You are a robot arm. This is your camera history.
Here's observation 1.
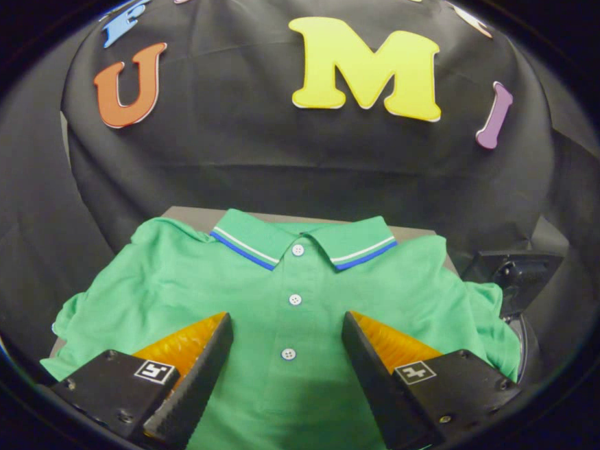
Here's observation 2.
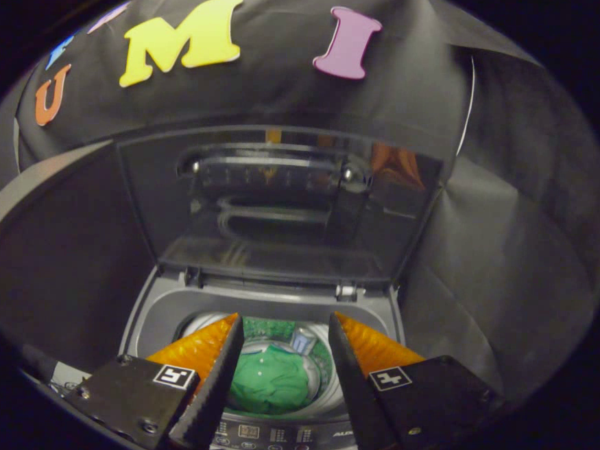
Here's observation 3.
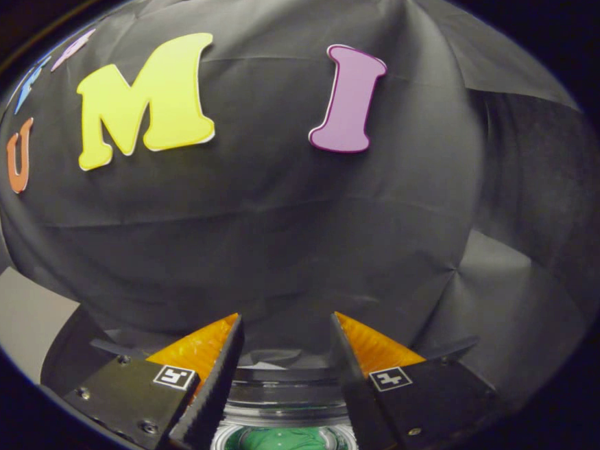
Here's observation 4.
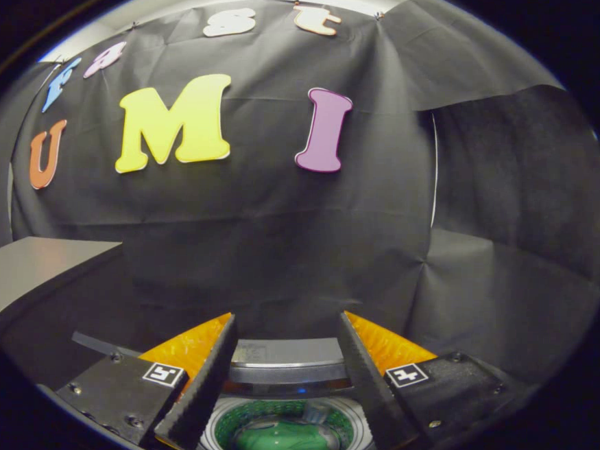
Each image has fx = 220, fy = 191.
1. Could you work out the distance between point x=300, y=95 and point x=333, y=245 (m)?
0.545
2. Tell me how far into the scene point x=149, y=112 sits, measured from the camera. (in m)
0.437
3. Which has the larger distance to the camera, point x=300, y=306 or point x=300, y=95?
point x=300, y=306
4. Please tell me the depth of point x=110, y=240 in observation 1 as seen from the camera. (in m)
0.653
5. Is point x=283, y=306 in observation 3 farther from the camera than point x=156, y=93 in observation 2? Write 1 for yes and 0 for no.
1
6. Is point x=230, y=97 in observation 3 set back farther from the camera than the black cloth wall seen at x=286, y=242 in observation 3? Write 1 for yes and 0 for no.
0
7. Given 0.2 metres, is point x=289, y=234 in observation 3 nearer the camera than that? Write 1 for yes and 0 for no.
0
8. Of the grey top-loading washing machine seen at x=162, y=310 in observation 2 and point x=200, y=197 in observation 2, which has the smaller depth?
point x=200, y=197 in observation 2
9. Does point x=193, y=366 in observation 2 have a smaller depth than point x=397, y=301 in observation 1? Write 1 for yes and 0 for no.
1
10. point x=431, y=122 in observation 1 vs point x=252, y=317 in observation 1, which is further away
point x=431, y=122 in observation 1
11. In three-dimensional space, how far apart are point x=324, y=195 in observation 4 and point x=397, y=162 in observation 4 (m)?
0.257
